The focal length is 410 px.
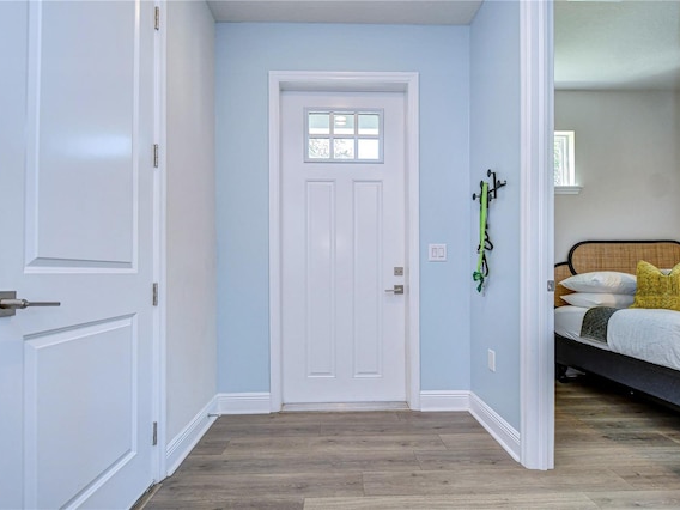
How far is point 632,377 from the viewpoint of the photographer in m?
2.62

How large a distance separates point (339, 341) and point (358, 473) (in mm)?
1080

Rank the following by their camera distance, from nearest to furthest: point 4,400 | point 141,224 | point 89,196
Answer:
point 4,400 < point 89,196 < point 141,224

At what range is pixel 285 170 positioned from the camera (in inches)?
115

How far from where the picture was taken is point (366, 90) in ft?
9.57

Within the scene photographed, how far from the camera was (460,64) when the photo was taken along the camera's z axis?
2.82 meters

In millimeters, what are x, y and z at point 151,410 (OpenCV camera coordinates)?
(-828, 682, 1817)

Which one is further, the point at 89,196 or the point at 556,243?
the point at 556,243

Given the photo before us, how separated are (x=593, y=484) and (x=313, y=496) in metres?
1.24

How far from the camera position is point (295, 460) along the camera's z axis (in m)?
2.06

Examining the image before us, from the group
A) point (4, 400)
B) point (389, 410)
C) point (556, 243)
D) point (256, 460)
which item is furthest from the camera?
point (556, 243)

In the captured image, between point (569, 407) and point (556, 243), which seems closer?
point (569, 407)

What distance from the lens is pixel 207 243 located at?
2589mm

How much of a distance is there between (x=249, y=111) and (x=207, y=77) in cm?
33

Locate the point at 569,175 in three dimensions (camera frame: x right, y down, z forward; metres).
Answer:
(2.19, -0.76, 3.88)

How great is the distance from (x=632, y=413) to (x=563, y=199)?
196 centimetres

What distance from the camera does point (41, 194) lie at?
1.18 metres

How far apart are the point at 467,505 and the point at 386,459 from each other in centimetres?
50

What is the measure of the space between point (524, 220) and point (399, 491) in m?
1.38

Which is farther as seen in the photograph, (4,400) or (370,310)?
(370,310)

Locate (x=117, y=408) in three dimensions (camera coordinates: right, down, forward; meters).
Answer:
(-0.84, 0.58, 1.56)

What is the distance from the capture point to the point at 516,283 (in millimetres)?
2113

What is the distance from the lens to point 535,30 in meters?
1.94
